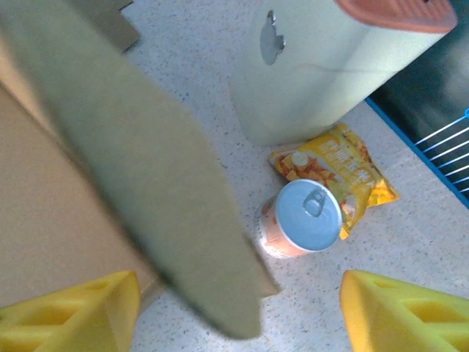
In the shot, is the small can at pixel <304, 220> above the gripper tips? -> Yes.
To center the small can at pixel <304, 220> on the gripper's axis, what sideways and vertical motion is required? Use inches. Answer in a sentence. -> The in-plane displacement from the gripper axis to the small can at pixel <304, 220> amounts to 2.6 inches to the right and 3.6 inches down.
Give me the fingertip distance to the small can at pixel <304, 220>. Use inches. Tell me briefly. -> About 8.1 inches from the small can at pixel <304, 220>.
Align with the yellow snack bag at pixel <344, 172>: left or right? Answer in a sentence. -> Pretty sure it's right.
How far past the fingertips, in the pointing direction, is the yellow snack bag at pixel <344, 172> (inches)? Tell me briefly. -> Roughly 10.2 inches.
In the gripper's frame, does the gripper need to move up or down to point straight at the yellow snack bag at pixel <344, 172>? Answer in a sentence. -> In the end effector's frame, the vertical direction toward the yellow snack bag at pixel <344, 172> is down.
